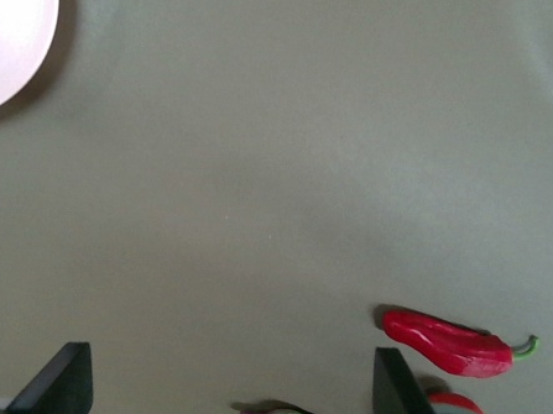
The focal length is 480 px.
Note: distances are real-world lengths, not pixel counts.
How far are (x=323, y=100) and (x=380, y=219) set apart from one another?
0.12 m

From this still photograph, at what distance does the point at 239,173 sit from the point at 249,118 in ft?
0.16

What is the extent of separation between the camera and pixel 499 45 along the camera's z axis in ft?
1.39

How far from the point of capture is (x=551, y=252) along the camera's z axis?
485 millimetres

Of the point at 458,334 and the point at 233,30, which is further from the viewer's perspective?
the point at 458,334

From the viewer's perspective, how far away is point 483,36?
418mm

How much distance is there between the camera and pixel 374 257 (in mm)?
456

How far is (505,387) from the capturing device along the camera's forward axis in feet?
1.70

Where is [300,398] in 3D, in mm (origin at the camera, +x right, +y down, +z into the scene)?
(23, 190, 482)

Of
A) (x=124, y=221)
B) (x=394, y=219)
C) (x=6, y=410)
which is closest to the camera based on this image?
(x=6, y=410)

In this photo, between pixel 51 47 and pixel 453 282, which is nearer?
pixel 51 47

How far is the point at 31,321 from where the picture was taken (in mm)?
419

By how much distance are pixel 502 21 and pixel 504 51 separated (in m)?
0.03

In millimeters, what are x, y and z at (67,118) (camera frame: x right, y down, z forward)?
(-170, -73, 382)

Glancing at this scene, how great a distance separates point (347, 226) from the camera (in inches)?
17.48

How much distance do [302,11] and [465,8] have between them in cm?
14.3

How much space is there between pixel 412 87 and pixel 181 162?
212 millimetres

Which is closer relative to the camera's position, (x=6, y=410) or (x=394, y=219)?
(x=6, y=410)

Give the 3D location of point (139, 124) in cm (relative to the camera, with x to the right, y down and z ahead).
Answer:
(-11.4, -6.9, 39.2)

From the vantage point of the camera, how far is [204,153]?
407mm

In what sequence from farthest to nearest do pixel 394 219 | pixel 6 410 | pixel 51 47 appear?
1. pixel 394 219
2. pixel 51 47
3. pixel 6 410

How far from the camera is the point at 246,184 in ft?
1.38

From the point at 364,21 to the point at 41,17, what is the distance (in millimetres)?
257
